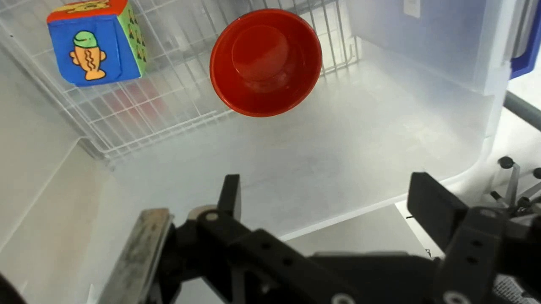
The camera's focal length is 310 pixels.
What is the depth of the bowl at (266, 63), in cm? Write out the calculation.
Actual span: about 15.8 cm
Edge pixels: (213, 86), (318, 39)
Span in pixels = sqrt((318 - 213)^2 + (86 - 39)^2) = 115 px
Distance = focal length * actual span / span in pixels = 310 * 15.8 / 115 = 42.6 cm
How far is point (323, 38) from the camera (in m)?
0.474
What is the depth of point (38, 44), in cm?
40.8
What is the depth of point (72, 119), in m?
0.483
